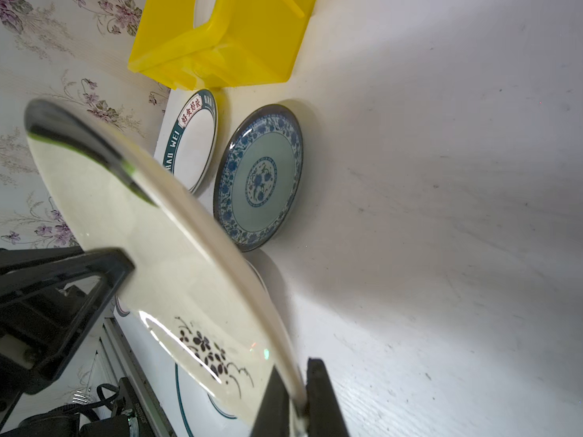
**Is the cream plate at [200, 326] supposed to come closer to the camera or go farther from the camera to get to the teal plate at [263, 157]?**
Farther.

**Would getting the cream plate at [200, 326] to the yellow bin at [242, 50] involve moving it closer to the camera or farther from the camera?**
Farther.

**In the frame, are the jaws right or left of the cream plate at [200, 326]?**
Right.

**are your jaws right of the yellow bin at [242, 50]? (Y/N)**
Y.

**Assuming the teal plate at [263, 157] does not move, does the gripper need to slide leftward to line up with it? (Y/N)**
Y.

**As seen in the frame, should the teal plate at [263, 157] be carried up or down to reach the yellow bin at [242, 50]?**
Up.

